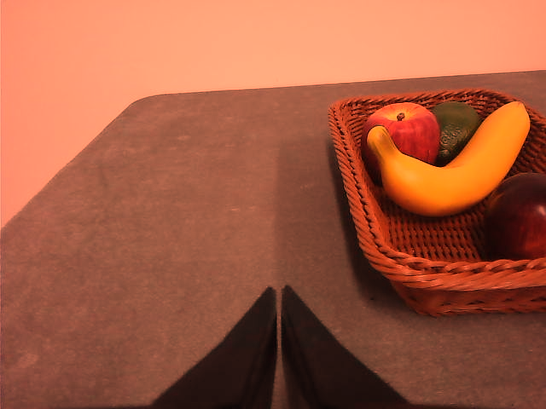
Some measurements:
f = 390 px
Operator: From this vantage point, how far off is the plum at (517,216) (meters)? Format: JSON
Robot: {"value_m": 0.250}
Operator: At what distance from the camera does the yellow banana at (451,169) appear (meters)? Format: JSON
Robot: {"value_m": 0.305}
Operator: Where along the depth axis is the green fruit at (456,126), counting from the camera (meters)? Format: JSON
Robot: {"value_m": 0.366}
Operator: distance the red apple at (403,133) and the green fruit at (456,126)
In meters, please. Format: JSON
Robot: {"value_m": 0.073}
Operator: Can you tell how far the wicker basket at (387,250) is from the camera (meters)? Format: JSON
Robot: {"value_m": 0.217}
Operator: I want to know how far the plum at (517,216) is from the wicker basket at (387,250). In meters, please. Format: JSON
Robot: {"value_m": 0.100}
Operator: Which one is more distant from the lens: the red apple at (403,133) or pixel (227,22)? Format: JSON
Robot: {"value": "pixel (227,22)"}
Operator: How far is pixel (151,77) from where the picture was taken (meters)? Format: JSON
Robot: {"value_m": 0.689}
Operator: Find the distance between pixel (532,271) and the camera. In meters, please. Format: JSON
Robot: {"value_m": 0.200}
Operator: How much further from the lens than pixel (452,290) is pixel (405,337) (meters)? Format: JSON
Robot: {"value_m": 0.033}
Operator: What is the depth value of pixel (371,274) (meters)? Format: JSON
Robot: {"value_m": 0.290}
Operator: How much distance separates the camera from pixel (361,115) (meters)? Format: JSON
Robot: {"value_m": 0.435}
